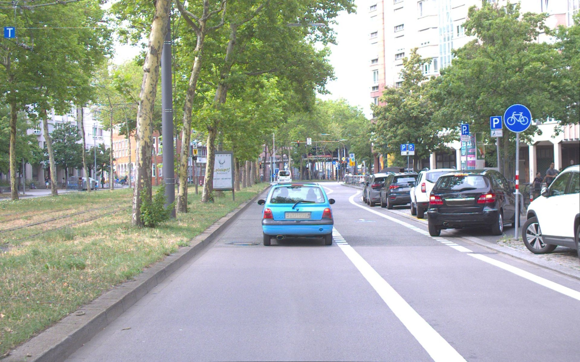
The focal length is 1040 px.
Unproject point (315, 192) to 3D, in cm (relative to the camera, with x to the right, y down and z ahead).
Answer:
(60, 33, 2214)

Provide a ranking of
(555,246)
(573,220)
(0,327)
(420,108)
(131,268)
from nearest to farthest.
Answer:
1. (0,327)
2. (131,268)
3. (573,220)
4. (555,246)
5. (420,108)

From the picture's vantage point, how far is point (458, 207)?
24674mm

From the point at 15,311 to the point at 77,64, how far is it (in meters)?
52.0

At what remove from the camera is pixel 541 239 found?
62.7ft

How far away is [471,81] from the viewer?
36084 mm

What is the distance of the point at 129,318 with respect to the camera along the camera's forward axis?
11.0m

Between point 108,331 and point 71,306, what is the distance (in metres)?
0.67

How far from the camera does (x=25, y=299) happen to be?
11.1 metres

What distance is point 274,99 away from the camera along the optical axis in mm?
67011

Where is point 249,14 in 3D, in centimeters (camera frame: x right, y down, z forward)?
(-163, -679, 4343)

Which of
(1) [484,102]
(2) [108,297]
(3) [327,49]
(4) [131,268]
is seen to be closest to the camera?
(2) [108,297]

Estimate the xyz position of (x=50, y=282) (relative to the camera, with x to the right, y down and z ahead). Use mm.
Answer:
(-2932, 1288, 12787)

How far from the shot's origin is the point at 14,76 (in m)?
56.7

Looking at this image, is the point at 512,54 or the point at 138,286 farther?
the point at 512,54

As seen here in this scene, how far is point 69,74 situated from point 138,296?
161ft

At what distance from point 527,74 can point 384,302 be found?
23976mm

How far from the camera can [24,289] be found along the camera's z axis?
11.9 meters

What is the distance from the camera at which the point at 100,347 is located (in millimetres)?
9041

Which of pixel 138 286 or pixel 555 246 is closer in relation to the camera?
pixel 138 286

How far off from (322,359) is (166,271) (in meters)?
6.64

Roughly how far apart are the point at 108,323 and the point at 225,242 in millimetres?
14090
